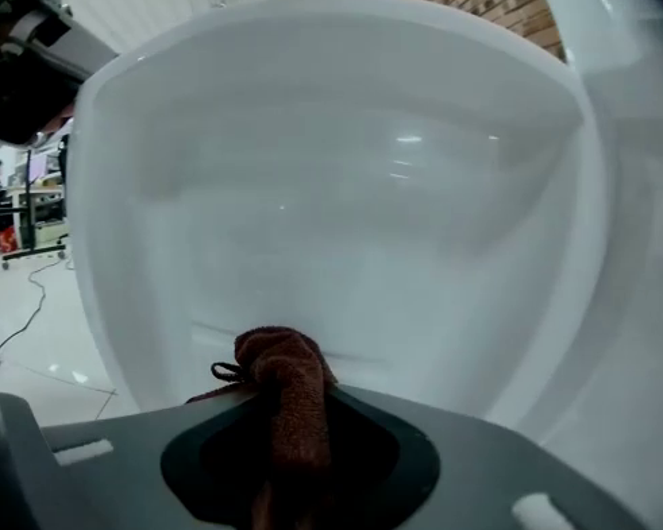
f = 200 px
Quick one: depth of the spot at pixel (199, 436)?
0.042 m

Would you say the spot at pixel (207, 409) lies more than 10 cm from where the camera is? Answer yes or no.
no

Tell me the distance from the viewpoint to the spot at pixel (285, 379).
0.088 m

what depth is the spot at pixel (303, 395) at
0.083 m

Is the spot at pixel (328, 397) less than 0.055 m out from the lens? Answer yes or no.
no

